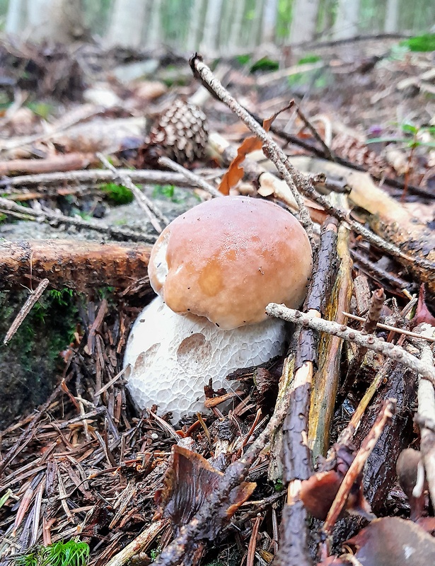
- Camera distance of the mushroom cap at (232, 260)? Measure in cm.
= 20.7
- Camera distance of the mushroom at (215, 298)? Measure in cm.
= 20.9
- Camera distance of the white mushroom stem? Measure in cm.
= 23.8
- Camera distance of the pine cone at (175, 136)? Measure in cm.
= 39.2
